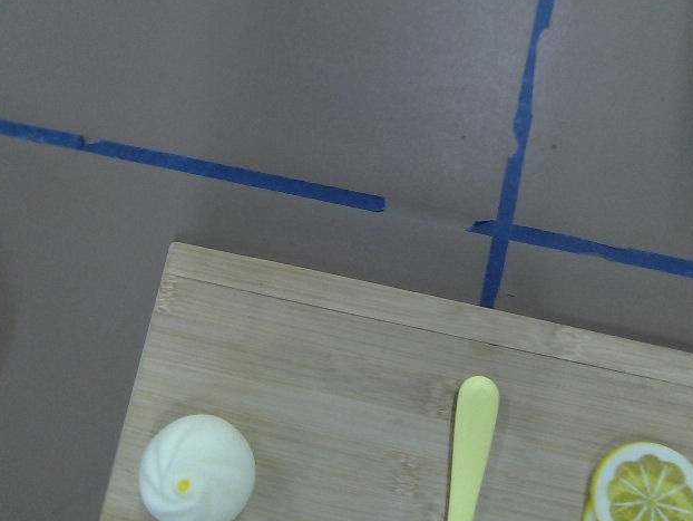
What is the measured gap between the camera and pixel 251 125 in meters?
0.321

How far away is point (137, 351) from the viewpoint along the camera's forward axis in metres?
0.310

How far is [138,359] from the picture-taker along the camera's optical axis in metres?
0.309

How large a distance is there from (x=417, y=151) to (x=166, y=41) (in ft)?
0.574

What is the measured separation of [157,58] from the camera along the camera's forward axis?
0.329 m

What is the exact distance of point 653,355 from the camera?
10.95 inches

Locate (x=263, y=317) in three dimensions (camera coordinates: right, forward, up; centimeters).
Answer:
(-4.7, 29.2, -3.2)

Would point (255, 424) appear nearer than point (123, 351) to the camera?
Yes

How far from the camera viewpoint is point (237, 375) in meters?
0.288

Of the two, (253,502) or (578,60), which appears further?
(578,60)

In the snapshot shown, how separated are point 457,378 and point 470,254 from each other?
0.241 feet

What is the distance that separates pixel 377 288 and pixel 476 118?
0.122 metres

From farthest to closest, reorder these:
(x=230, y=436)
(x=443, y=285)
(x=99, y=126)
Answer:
(x=99, y=126), (x=443, y=285), (x=230, y=436)

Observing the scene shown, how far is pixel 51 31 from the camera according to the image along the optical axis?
1.099 ft

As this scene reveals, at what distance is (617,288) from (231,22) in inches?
11.33

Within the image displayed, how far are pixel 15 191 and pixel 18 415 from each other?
13.8 cm

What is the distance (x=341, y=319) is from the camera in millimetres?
289

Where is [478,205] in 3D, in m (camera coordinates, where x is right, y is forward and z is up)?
(0.079, 0.309, 0.033)

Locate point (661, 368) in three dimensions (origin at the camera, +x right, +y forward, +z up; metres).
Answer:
(0.170, 0.277, -0.058)

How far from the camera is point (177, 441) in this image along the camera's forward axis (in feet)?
0.849

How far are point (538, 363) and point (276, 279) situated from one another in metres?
0.152

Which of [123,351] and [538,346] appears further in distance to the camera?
[123,351]

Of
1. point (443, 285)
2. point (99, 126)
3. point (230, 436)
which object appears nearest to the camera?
point (230, 436)
